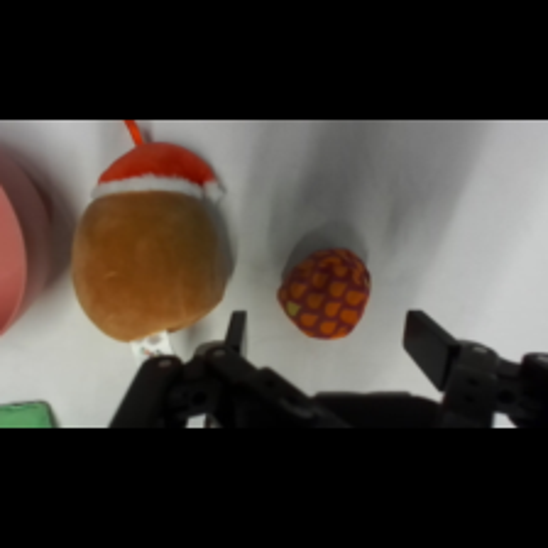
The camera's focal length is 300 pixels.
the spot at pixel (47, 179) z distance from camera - 22.4 cm.
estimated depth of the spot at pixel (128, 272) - 16.7 cm.
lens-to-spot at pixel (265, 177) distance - 22.5 cm.
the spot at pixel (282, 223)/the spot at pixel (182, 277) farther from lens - The spot at pixel (282, 223).
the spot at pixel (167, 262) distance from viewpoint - 17.0 cm.
